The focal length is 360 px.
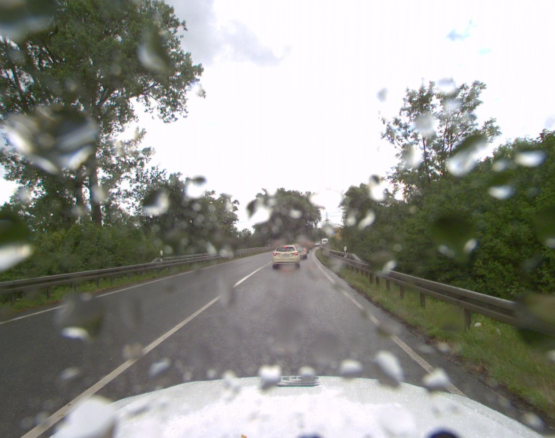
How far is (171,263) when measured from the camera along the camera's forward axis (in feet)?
67.3

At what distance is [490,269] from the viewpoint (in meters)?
7.99

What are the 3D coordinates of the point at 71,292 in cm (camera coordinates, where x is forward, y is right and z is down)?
(1130, -653, 232)

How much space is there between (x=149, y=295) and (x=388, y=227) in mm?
13619

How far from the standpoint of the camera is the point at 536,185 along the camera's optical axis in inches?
316

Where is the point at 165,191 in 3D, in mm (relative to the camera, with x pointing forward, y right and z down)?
(35009, -10832, -2544)

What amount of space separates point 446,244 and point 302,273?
31.1 ft

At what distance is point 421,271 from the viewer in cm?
1075

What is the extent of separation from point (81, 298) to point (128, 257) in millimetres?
8819

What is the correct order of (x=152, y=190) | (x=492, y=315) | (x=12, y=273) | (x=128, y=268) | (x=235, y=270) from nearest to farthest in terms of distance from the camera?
(x=492, y=315) → (x=12, y=273) → (x=128, y=268) → (x=235, y=270) → (x=152, y=190)

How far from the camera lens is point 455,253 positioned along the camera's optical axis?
943 cm

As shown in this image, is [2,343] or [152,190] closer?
[2,343]

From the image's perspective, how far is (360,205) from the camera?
35.2m

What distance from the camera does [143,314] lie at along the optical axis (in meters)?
7.90

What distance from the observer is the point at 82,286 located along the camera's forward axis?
13.5 metres

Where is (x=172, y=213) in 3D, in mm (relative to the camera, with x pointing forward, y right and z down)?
(32429, -9434, -408)

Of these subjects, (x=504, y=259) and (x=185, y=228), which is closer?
(x=504, y=259)

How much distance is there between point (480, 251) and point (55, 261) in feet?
46.9

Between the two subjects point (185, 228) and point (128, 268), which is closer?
point (128, 268)

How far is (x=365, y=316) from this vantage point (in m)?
7.19

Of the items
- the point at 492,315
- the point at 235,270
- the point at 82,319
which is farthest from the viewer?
the point at 235,270

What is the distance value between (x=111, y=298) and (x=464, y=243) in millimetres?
10365

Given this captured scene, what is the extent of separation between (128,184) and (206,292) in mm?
25574
